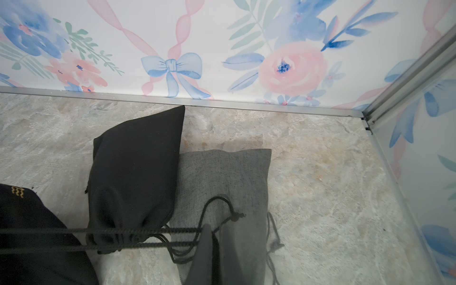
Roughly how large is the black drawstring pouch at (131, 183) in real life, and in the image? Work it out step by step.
Real size ≈ 17.7 cm
Edges: (126, 228), (139, 118)
Apparent size = √((139 − 126)² + (228 − 118)²) = 111 px
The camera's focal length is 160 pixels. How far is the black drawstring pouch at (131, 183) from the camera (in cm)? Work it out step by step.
Distance from the camera = focal length × real size ÷ apparent size = 160 × 17.7 ÷ 111 = 25.5 cm
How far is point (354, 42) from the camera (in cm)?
27.0
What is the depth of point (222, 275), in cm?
6.0
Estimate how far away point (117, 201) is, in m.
0.212
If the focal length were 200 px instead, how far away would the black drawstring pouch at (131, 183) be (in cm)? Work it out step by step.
Distance from the camera = focal length × real size ÷ apparent size = 200 × 17.7 ÷ 111 = 31.9 cm
